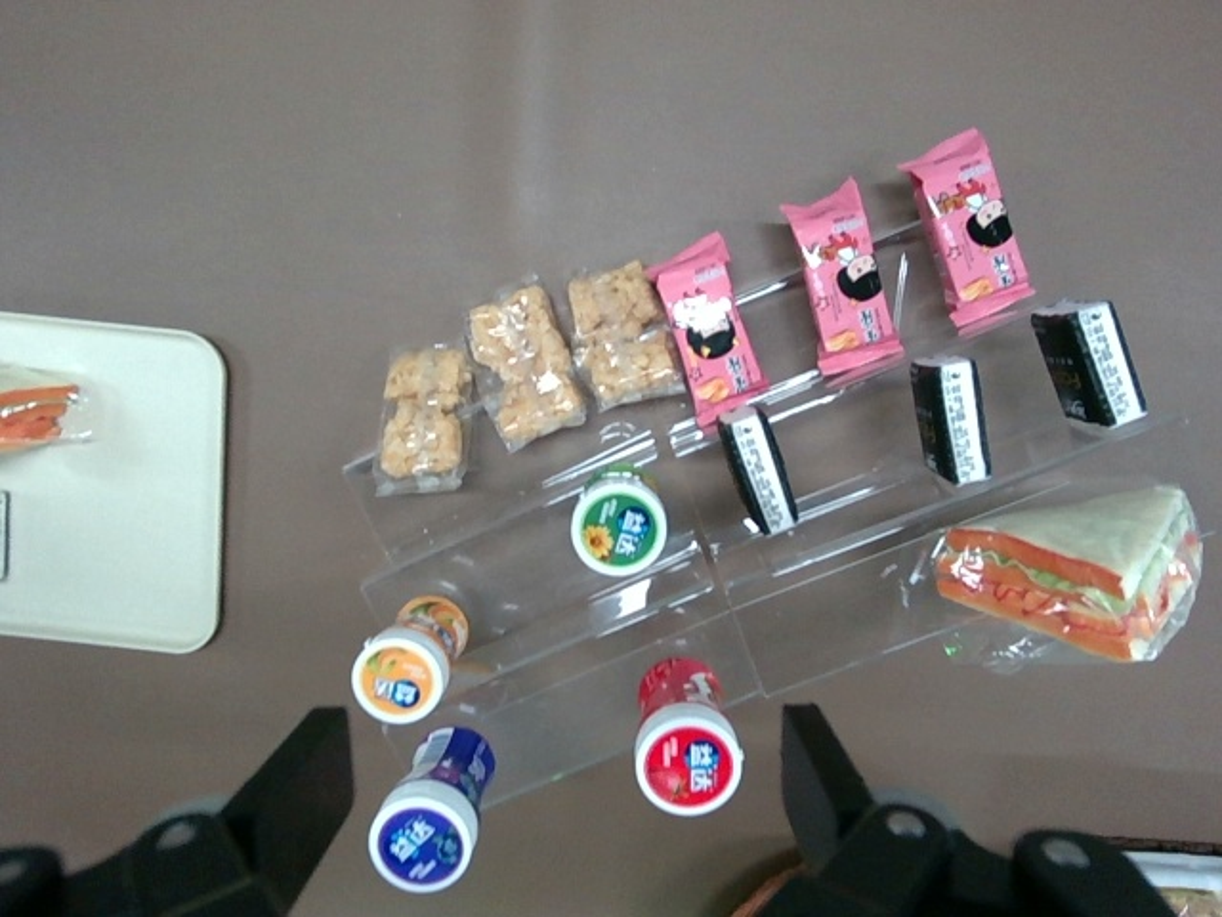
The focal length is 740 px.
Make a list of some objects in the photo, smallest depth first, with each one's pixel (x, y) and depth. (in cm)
wrapped sandwich: [1112, 575], 33.6 cm
white bottle red label: [688, 753], 37.4 cm
white bottle blue label: [422, 847], 38.1 cm
white bottle green label: [617, 530], 42.5 cm
pink snack package: [963, 211], 49.3 cm
pink snack package: [850, 308], 50.4 cm
pink snack package: [695, 289], 50.6 cm
packaged beige snack: [529, 390], 54.0 cm
packaged beige snack: [426, 411], 54.3 cm
wrapped sandwich: [35, 404], 56.5 cm
white tray: [115, 537], 60.6 cm
clear plastic tray: [550, 671], 60.8 cm

